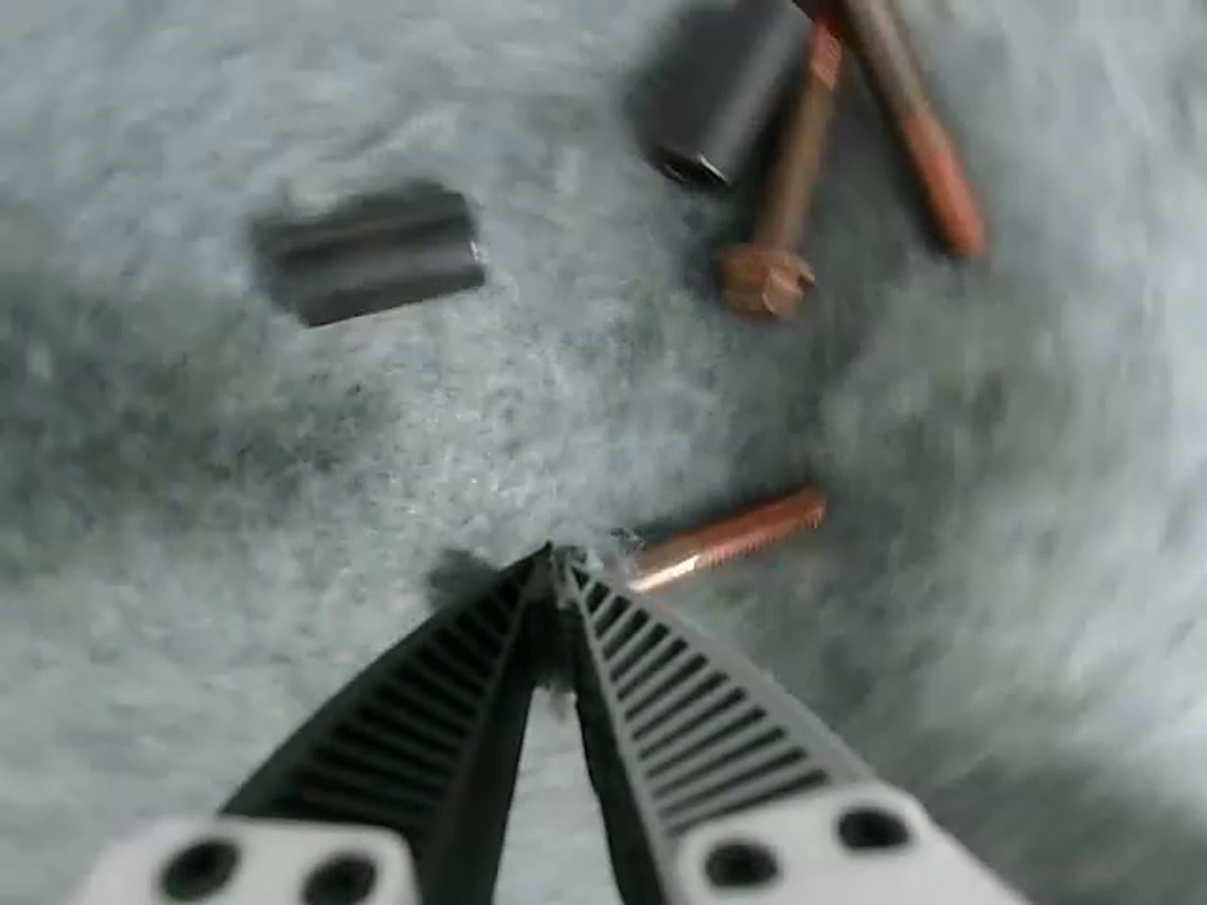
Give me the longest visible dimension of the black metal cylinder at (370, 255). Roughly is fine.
approximately 40 mm
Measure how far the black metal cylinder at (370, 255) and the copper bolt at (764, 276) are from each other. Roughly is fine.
approximately 72 mm
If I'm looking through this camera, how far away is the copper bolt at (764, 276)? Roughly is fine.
approximately 159 mm
